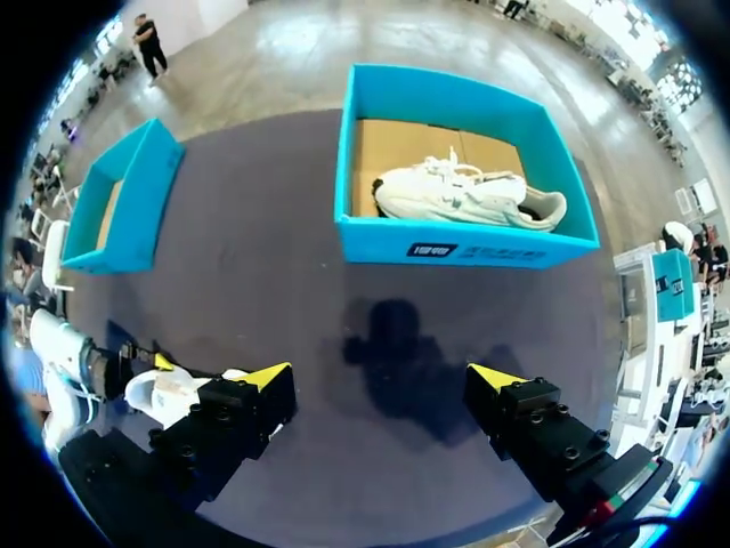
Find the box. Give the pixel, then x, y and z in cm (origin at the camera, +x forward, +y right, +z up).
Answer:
(456,246), at (27.3, 9.0, 4.1)

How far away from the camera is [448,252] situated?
0.298 m

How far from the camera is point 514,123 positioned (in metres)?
0.358

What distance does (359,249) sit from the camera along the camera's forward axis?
0.953ft

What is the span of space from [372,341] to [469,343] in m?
0.149

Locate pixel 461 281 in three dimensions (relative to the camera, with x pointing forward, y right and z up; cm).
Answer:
(36.0, 12.5, -0.1)

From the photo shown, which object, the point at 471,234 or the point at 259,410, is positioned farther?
the point at 471,234

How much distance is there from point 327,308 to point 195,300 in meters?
0.240

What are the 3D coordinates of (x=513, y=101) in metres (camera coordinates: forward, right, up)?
(0.300, 0.245, 0.332)

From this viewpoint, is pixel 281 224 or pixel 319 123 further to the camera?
pixel 319 123

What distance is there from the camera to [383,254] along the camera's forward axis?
0.306 metres

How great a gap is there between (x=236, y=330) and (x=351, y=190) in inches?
11.19

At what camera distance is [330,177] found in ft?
1.225

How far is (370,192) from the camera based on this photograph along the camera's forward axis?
36.8 centimetres

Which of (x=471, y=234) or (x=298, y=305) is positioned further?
(x=298, y=305)

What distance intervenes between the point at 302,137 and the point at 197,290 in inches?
13.37

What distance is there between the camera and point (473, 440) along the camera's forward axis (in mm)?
316

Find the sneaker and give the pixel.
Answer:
(170, 394)

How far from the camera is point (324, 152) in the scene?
1.254 ft
